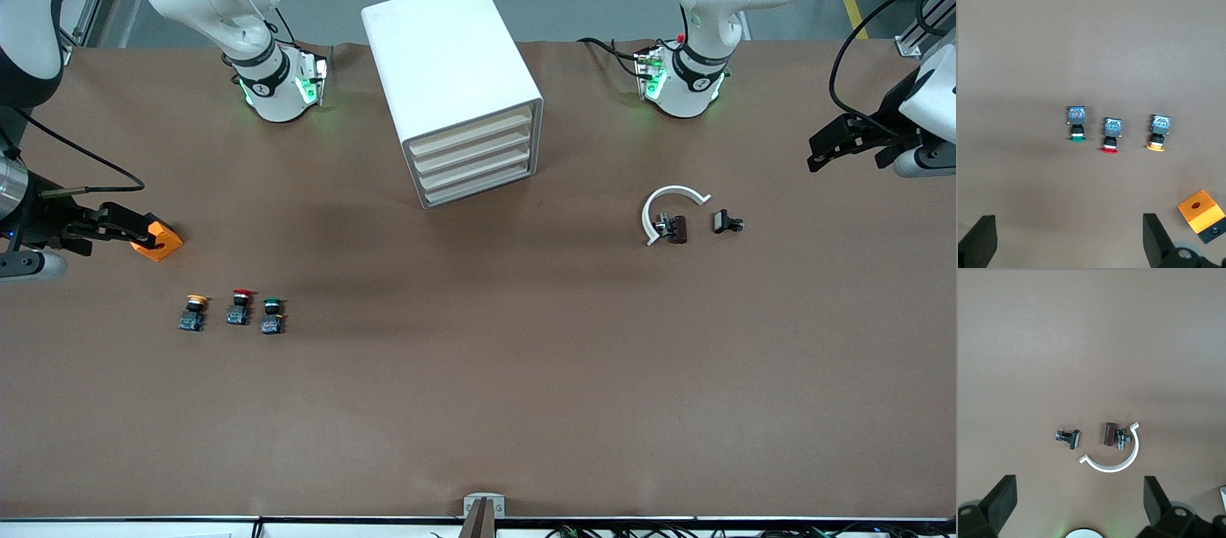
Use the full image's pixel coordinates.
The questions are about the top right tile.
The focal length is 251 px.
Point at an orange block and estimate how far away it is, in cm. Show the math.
Pixel: (1203, 216)
Edges: (1189, 226), (1219, 206)
Size in pixels = sqrt((1219 - 1189)**2 + (226 - 206)**2) = 36 px
Actual size ~ 7.3 cm
Depth = focal length * actual size / size in pixels = 251 * 7.3 / 36 = 50.9 cm
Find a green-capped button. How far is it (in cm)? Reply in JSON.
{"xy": [1076, 123], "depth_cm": 54.1}
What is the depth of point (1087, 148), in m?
0.579
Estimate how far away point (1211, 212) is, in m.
0.512
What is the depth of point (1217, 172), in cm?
57.2
